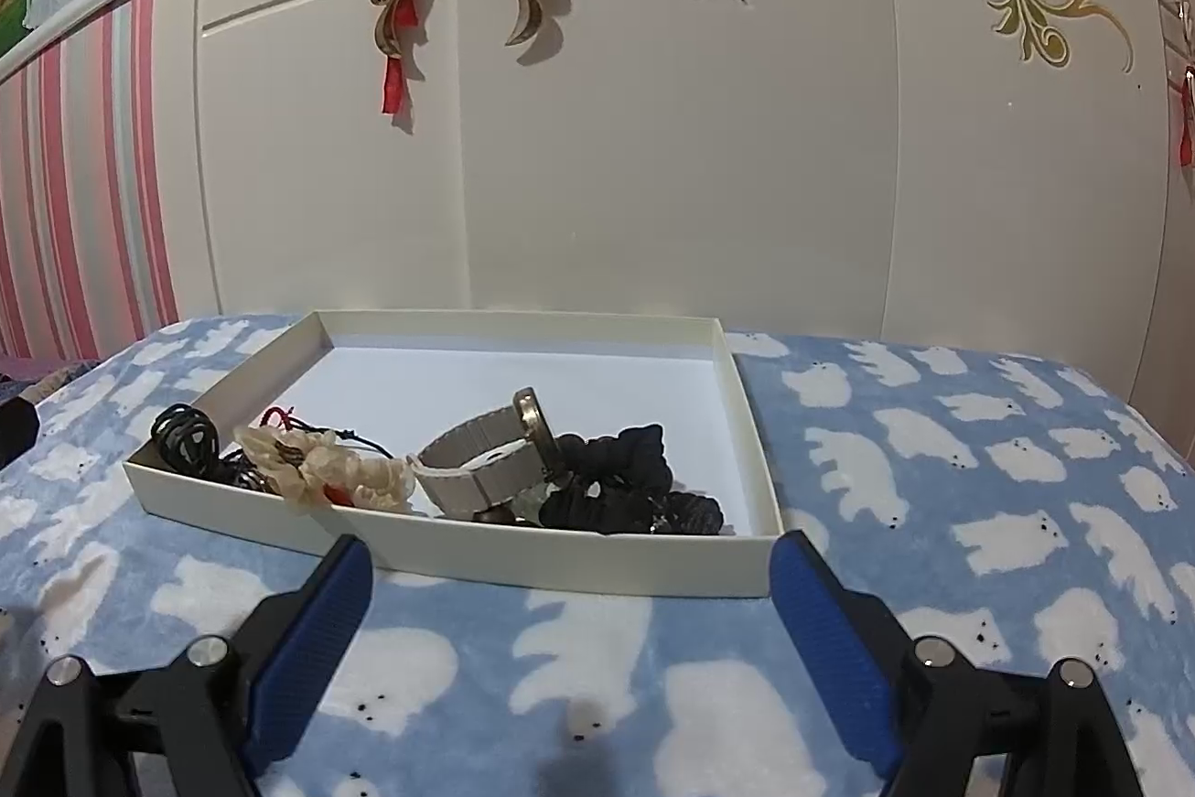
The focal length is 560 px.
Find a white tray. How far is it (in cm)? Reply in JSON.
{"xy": [385, 375], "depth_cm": 40.2}
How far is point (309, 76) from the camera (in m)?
0.450
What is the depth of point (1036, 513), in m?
0.226
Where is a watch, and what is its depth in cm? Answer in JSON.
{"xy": [462, 490], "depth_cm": 23.2}
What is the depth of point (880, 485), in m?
0.271
